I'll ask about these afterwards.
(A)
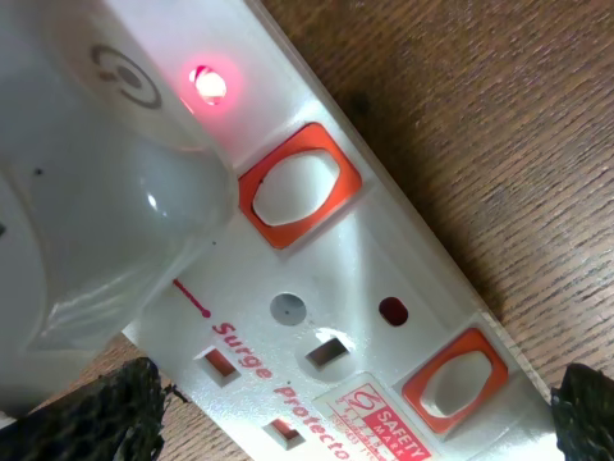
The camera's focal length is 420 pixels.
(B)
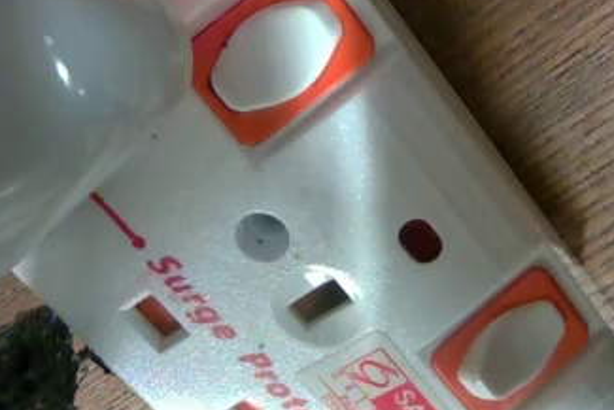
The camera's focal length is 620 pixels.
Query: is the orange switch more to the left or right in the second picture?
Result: right
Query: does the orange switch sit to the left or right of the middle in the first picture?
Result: right
